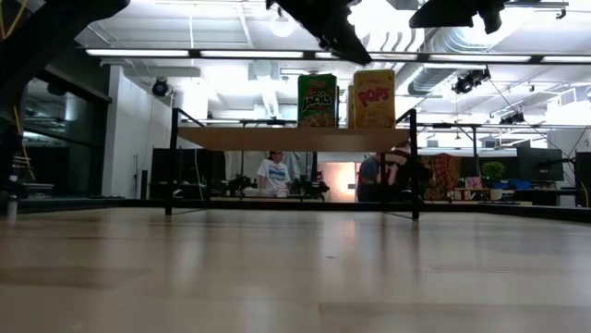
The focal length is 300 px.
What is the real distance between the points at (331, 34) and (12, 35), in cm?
43.4
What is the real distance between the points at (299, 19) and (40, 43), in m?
0.383
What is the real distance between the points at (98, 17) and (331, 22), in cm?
35.5
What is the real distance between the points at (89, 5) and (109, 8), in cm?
4.0
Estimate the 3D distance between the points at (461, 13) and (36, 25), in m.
0.545
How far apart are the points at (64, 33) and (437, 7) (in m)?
0.506
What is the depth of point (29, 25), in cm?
39.8
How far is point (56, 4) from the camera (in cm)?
41.0
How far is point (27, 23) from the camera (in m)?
0.397
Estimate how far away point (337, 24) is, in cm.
46.7
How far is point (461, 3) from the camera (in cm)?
34.7
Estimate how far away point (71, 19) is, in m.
0.417
